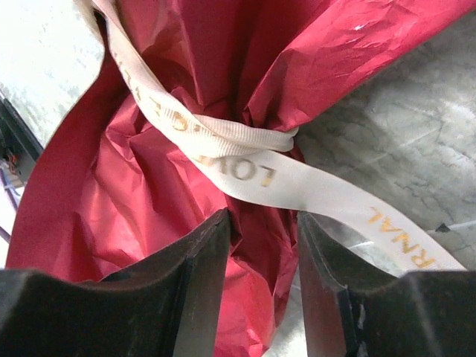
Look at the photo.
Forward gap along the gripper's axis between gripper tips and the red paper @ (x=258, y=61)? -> about 1.1 in
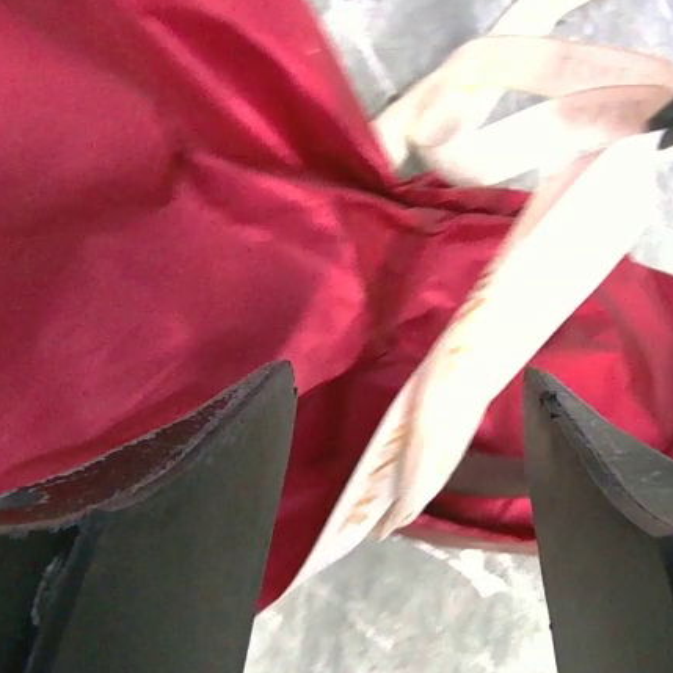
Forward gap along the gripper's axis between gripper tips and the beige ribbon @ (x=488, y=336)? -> about 1.5 in
